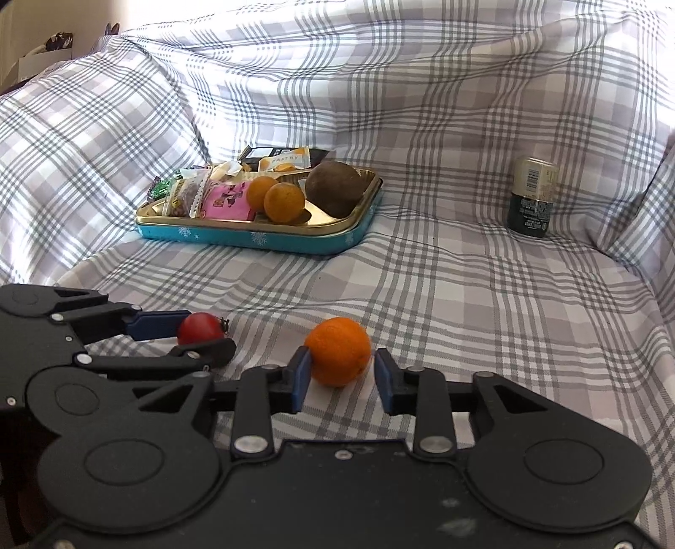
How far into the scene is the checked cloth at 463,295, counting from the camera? Roughly 250 millimetres.
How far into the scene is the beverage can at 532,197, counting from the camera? Roughly 322 millimetres.
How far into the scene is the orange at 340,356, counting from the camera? Roughly 136 millimetres.
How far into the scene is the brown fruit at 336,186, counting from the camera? Roughly 309 millimetres.
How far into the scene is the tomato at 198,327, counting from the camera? Roughly 187 millimetres.
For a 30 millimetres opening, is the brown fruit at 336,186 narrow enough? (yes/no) No.
